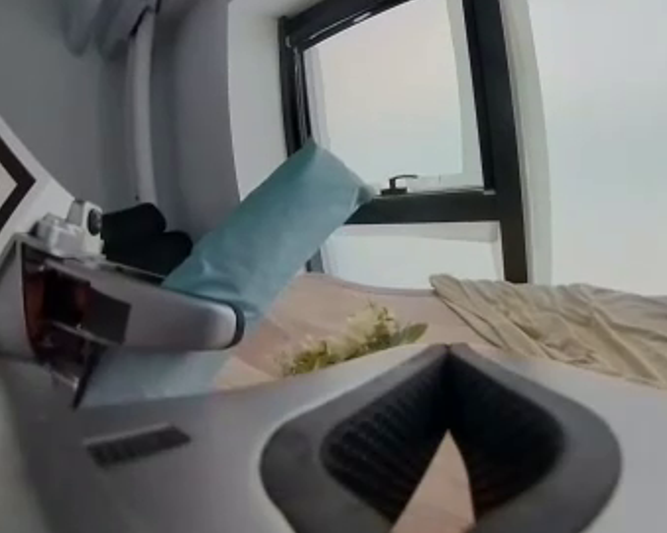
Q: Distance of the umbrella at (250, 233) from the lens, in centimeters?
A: 19.1
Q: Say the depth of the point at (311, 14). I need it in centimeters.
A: 102.4
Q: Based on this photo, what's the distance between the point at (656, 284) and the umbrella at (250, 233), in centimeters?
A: 105.2
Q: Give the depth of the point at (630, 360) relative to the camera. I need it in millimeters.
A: 266
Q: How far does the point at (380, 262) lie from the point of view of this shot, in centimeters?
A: 123.6
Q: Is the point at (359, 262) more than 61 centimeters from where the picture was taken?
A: Yes
